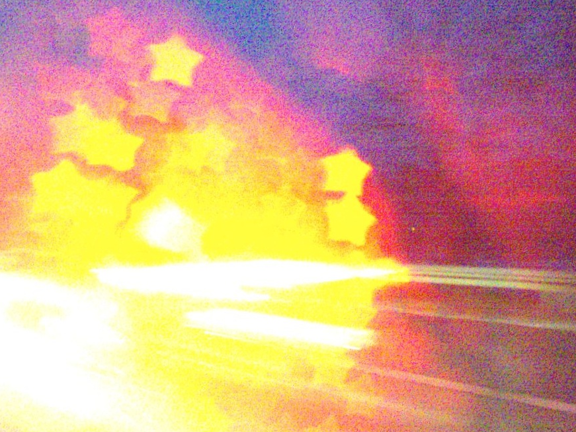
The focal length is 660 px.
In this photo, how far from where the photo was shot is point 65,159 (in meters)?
55.2

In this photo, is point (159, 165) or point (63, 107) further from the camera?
point (159, 165)

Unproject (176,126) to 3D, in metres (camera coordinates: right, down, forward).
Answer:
(-10.24, -8.27, 64.54)

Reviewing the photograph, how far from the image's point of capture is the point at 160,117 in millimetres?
68924

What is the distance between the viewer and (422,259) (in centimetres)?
384

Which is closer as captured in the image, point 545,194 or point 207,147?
point 545,194

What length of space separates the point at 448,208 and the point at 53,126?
3395 centimetres

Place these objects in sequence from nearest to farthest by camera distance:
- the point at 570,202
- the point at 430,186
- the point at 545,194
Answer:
1. the point at 545,194
2. the point at 570,202
3. the point at 430,186

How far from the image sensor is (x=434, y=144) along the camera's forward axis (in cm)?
3016

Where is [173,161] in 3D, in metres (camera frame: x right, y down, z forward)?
(-10.98, -5.20, 67.29)

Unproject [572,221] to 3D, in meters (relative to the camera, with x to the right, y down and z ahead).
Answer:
(11.40, 0.24, 25.15)

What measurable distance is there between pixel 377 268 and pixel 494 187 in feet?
80.1

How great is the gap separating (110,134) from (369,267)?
212ft

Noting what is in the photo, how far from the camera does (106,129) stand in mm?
64796

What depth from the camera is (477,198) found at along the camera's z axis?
32189mm

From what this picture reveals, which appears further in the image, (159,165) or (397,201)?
(159,165)

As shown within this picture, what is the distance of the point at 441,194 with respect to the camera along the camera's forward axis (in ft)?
95.8

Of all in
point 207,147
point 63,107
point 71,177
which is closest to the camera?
point 63,107

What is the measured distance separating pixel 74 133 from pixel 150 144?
10.8 meters

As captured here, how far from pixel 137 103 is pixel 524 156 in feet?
148

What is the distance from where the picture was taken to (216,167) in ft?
220

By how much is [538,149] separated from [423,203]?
1198cm

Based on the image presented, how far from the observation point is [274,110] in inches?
1601
